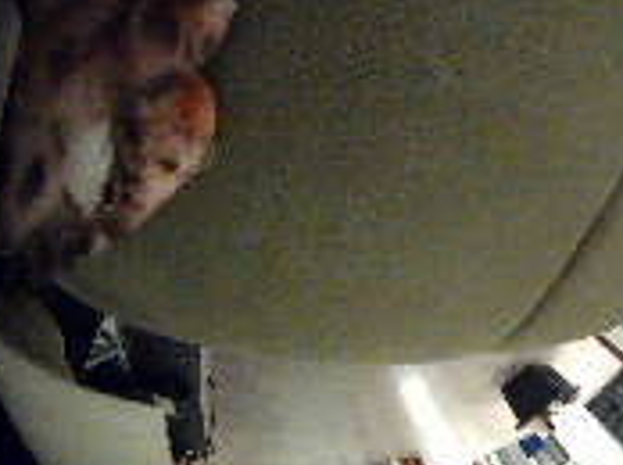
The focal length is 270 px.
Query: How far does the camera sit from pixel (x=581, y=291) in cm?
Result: 20.9 cm
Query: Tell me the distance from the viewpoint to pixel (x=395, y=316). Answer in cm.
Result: 17.9 cm
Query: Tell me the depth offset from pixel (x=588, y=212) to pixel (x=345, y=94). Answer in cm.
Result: -4.5 cm
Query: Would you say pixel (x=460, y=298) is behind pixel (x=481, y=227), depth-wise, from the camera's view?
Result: yes
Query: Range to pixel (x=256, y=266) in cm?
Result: 14.8 cm
